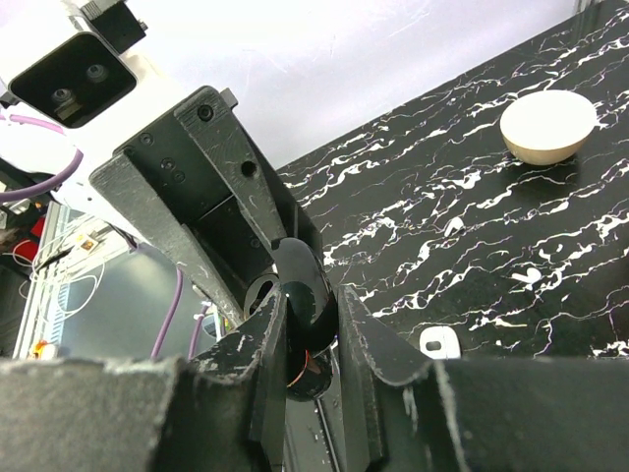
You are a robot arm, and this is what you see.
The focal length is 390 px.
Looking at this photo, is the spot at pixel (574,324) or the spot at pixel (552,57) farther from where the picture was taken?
The spot at pixel (552,57)

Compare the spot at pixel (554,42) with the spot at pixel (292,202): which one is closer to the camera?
The spot at pixel (292,202)

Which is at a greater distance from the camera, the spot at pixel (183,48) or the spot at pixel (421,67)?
The spot at pixel (421,67)

